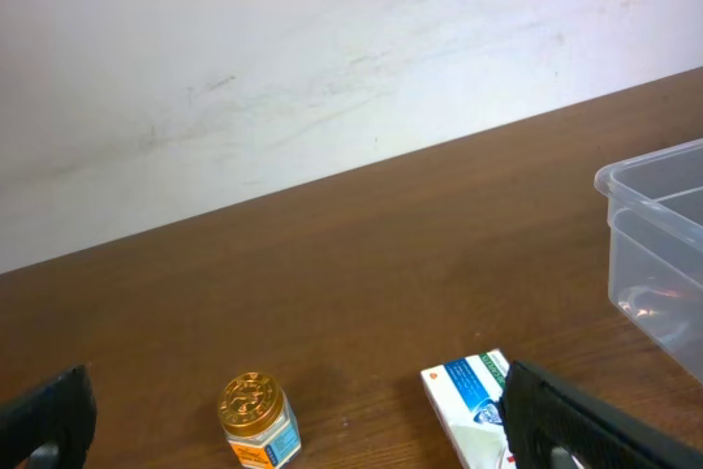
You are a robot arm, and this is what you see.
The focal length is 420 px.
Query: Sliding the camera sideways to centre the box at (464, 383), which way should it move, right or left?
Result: right
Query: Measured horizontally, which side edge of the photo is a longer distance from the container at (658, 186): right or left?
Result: left
